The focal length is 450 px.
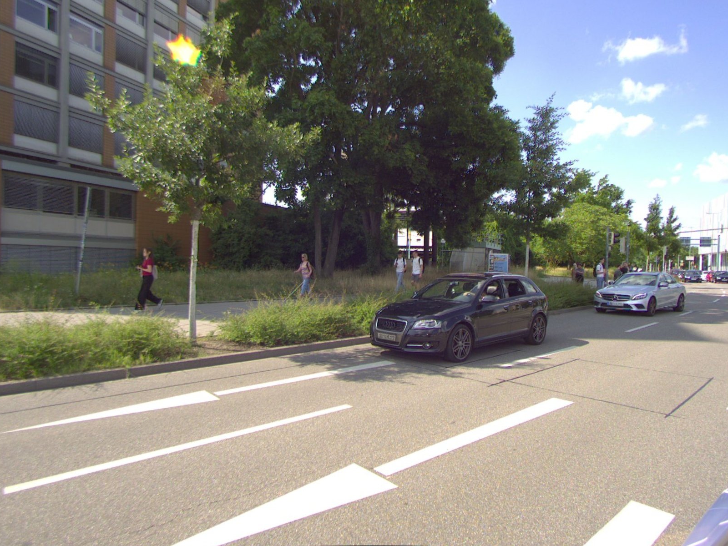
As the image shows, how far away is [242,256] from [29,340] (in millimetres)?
22382

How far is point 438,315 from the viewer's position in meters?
7.28

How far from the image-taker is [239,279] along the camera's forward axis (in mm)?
19127

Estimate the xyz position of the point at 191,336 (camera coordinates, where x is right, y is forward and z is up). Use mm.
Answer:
(-2936, 7820, -1036)

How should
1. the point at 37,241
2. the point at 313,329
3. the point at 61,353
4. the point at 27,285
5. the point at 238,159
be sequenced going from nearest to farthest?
the point at 61,353, the point at 238,159, the point at 313,329, the point at 27,285, the point at 37,241

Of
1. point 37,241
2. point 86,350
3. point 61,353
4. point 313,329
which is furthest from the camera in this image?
point 37,241

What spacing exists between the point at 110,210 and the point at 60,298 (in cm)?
1392

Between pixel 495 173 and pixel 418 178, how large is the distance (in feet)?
11.0

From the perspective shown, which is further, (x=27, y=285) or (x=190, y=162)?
(x=27, y=285)

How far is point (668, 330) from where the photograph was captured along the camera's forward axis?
427 inches

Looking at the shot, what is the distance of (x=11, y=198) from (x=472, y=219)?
1993 centimetres

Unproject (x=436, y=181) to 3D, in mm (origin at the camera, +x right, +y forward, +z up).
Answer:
(3141, 19477, 3804)

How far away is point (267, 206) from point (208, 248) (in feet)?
20.2

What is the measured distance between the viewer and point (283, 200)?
65.5ft

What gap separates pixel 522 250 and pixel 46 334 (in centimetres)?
5588

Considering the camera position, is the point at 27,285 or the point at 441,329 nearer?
the point at 441,329

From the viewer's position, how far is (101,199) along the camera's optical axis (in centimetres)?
2191

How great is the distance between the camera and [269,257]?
89.6 ft

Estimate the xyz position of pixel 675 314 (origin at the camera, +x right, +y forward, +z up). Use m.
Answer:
(10.49, 14.95, -1.33)

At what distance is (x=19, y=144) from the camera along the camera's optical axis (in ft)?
98.5

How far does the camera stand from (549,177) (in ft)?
46.9

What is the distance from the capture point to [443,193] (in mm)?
20290
